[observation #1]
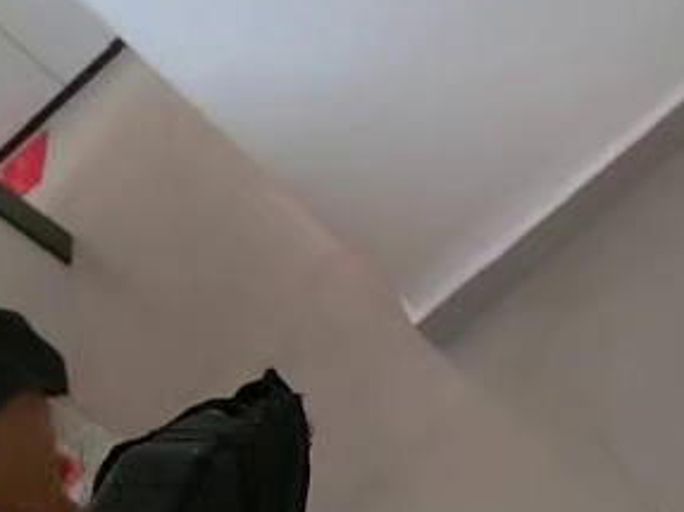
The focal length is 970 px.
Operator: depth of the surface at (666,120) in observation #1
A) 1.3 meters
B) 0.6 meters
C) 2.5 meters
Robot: A) 1.3 meters
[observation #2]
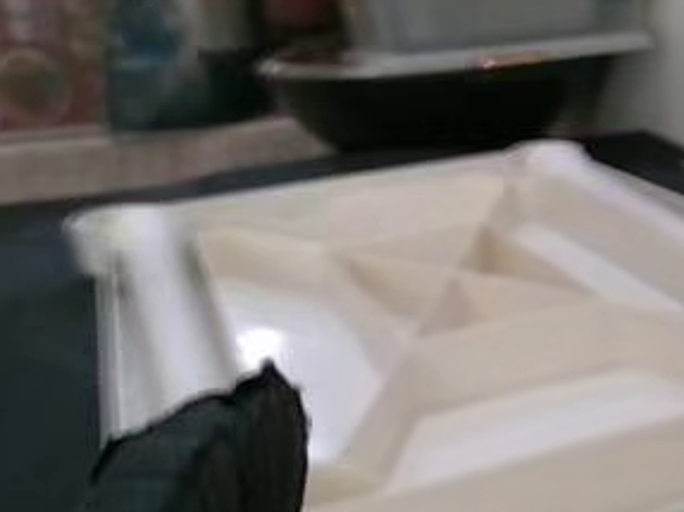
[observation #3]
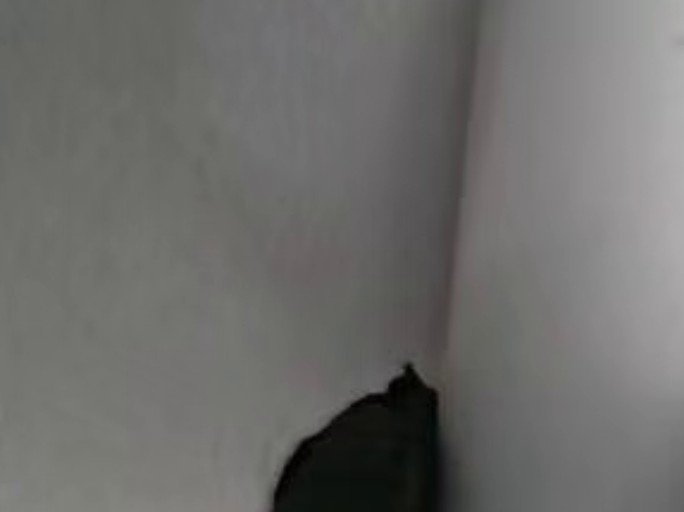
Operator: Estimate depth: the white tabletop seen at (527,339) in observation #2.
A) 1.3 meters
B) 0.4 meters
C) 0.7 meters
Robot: B) 0.4 meters
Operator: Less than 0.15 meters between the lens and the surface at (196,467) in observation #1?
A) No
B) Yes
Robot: B) Yes
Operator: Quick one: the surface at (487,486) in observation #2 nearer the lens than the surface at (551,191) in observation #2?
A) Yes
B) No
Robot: A) Yes
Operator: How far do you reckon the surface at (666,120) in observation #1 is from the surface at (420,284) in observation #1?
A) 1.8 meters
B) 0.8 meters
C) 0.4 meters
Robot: C) 0.4 meters
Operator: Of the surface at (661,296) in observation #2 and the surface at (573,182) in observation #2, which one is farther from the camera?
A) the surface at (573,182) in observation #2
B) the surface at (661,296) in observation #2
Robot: A) the surface at (573,182) in observation #2
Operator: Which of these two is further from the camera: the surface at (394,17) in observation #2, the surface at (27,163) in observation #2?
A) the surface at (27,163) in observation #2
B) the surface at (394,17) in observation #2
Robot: A) the surface at (27,163) in observation #2
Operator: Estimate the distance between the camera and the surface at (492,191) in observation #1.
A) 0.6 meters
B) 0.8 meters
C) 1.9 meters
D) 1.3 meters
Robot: D) 1.3 meters
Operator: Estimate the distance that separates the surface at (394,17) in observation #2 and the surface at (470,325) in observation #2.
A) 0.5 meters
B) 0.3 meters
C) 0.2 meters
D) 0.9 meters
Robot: A) 0.5 meters
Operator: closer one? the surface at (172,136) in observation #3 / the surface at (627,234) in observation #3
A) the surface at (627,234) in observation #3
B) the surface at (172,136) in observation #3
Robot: A) the surface at (627,234) in observation #3
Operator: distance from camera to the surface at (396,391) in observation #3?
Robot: 0.1 meters.
